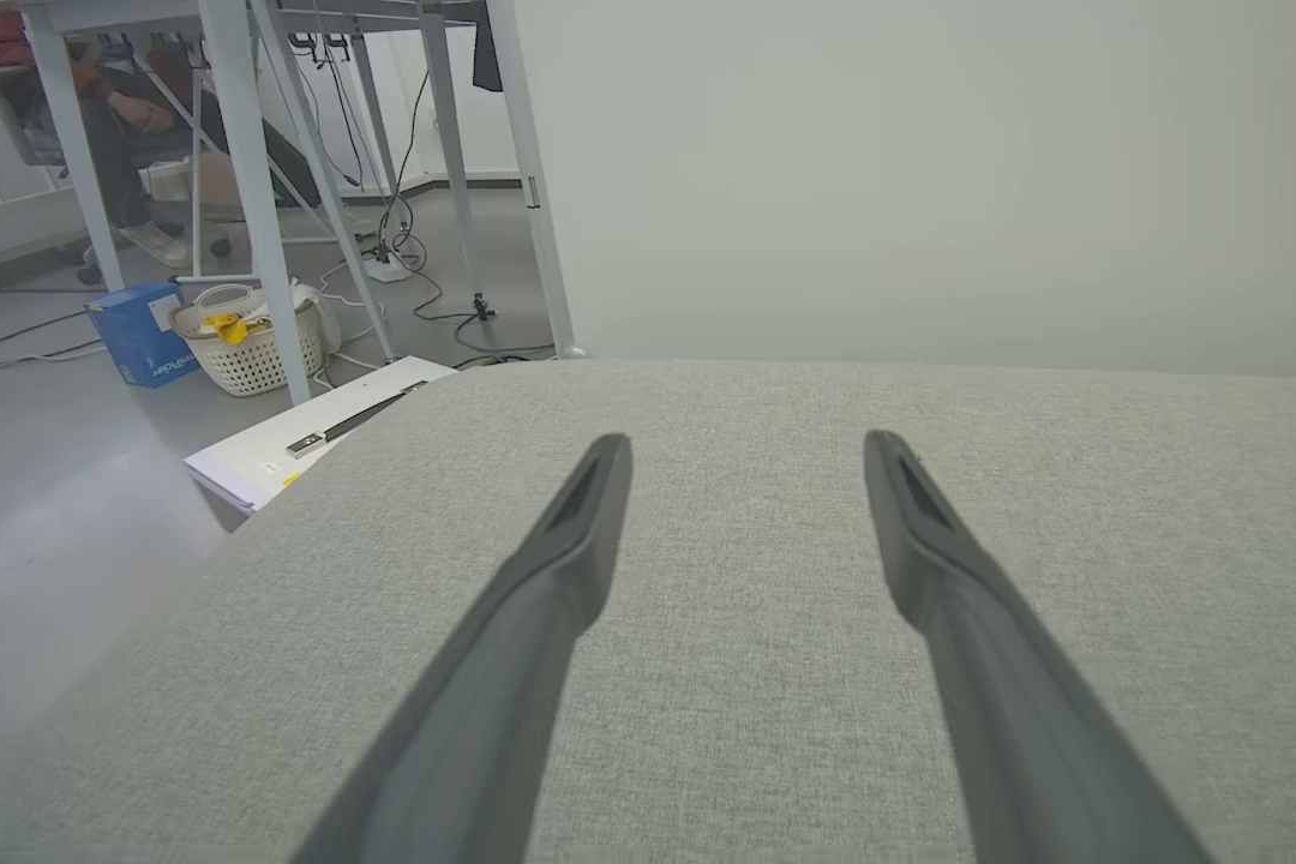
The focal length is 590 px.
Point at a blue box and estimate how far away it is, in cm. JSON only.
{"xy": [131, 313], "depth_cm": 118.6}
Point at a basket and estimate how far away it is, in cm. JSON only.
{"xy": [243, 367], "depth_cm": 116.9}
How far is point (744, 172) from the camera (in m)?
0.505
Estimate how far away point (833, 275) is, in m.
0.547
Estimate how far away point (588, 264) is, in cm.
56.8
